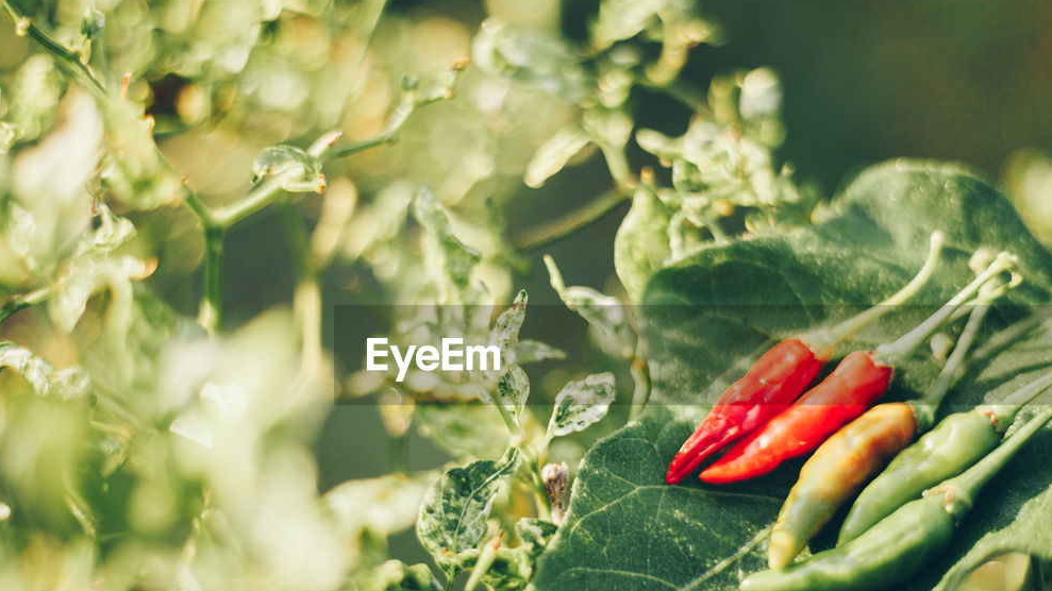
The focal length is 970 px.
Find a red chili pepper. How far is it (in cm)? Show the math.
Position in the image: (833, 400)
Endpoints: (707, 482), (1009, 260)
Size in pixels = sqrt((1009 - 707)**2 + (482 - 260)**2) = 375 px
True size ~ 6.4 cm
Distance from the camera = focal length * true size / size in pixels = 970 * 6.4 / 375 = 16.6 cm
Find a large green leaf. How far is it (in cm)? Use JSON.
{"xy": [702, 540], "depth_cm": 16.1}
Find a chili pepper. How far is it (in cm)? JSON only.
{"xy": [894, 537], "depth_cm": 14.8}
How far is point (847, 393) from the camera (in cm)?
16.6
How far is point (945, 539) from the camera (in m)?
0.151
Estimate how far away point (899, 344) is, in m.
0.171
